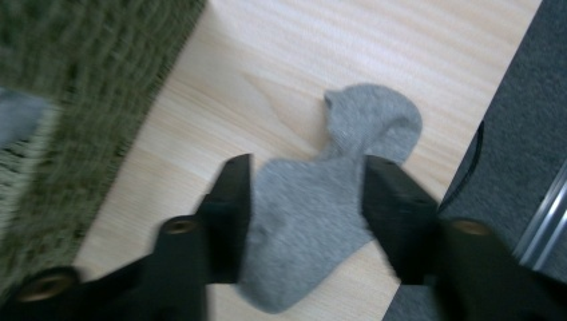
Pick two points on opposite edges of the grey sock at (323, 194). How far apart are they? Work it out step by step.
Actual span ≈ 14.6 cm
Endpoints: (239, 290), (407, 101)
Span in the image = √((407 - 239)² + (290 - 101)²) = 253 px
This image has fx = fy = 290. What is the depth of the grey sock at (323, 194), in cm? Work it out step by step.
Depth = focal length × actual span / span in the image = 290 × 14.6 / 253 = 16.7 cm
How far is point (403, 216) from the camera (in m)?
0.07
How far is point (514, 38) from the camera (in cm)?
17.6
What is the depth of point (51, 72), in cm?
10.2
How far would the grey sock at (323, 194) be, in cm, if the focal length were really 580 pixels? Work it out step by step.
Depth = focal length × actual span / span in the image = 580 × 14.6 / 253 = 33.5 cm
